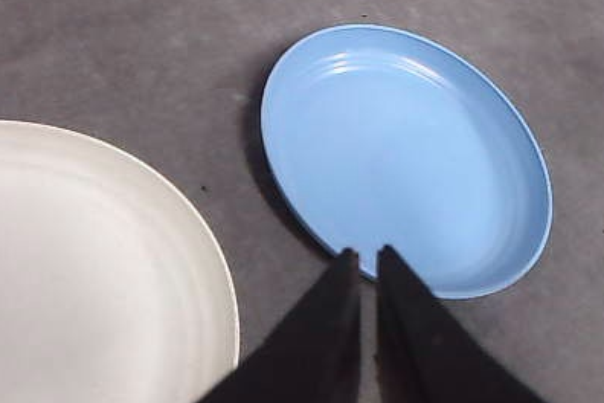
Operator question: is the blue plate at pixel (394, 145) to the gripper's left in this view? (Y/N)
N.
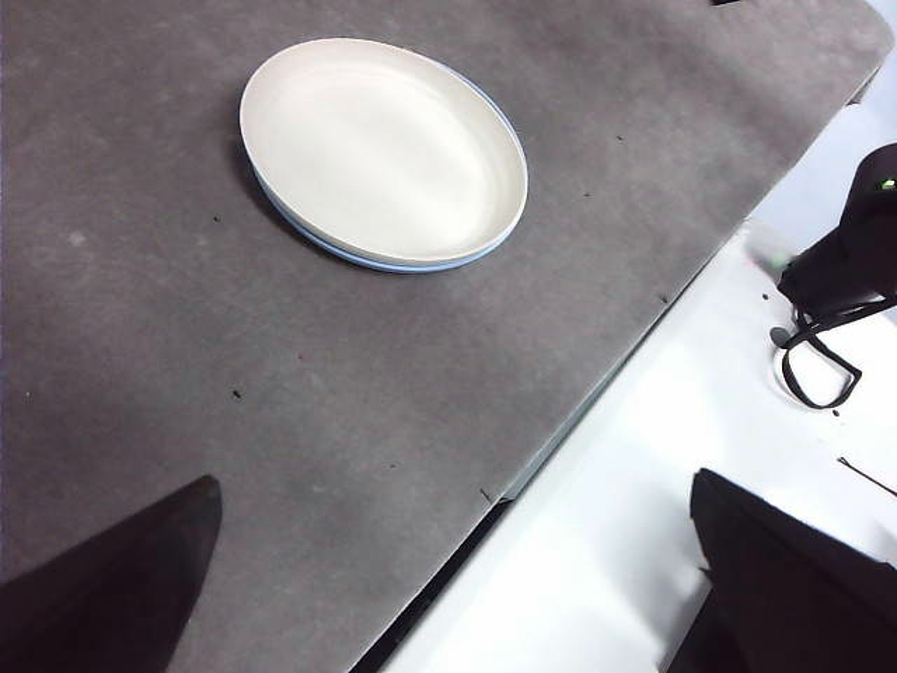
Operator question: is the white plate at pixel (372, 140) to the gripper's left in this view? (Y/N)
Y.
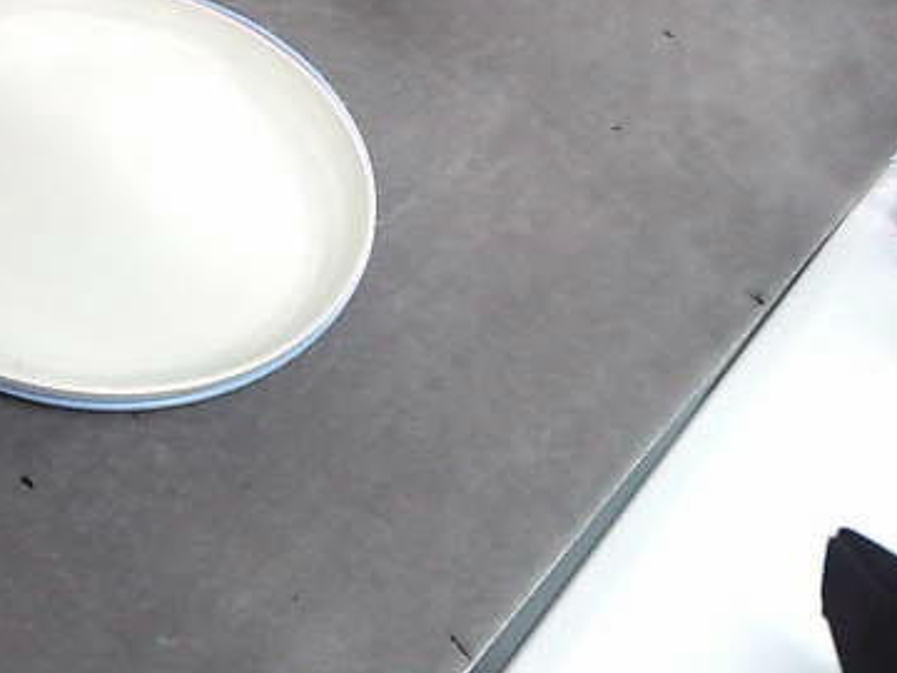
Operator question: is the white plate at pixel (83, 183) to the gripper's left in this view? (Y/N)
Y.
